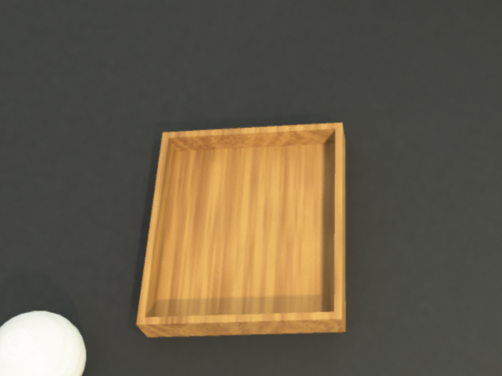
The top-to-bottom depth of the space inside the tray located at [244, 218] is 0.5 in.
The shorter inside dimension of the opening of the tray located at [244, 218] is 3.3 in.
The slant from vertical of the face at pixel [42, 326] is 53 degrees.
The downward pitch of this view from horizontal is 58 degrees.
